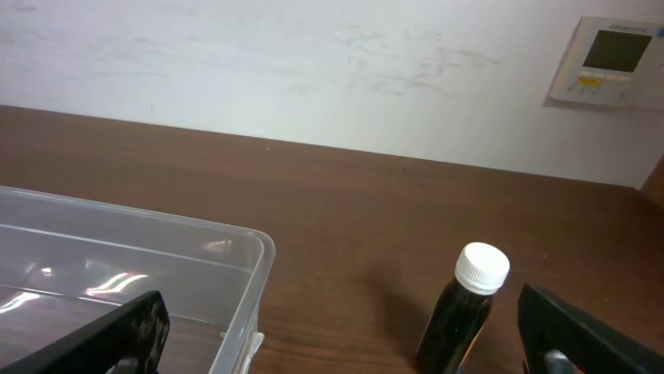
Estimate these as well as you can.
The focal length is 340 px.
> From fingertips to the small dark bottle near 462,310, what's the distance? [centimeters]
Approximately 15.9 cm.
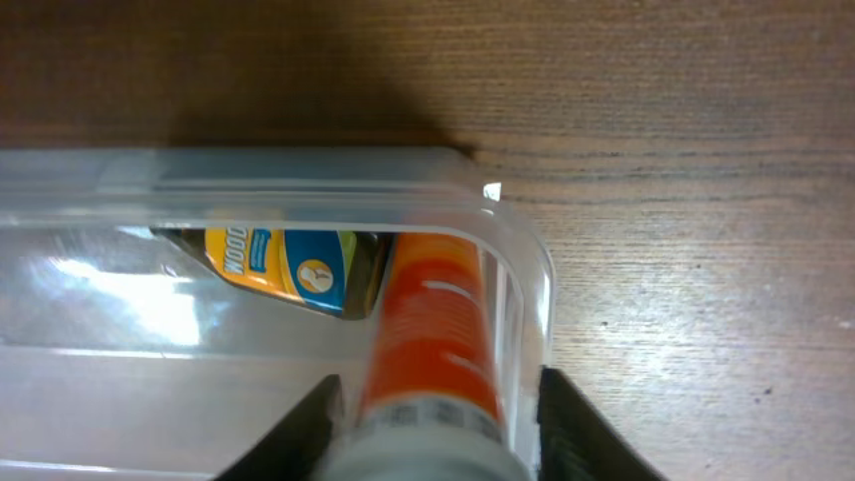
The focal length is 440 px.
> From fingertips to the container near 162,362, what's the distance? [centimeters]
Approximately 20.9 cm.
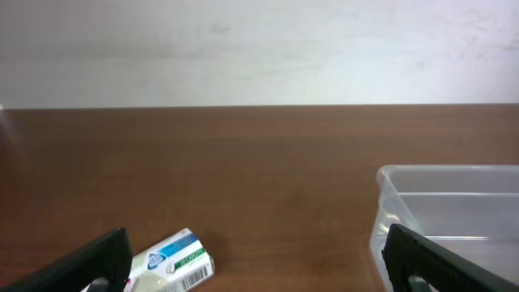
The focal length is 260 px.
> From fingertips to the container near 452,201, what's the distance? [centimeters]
Approximately 27.5 cm.
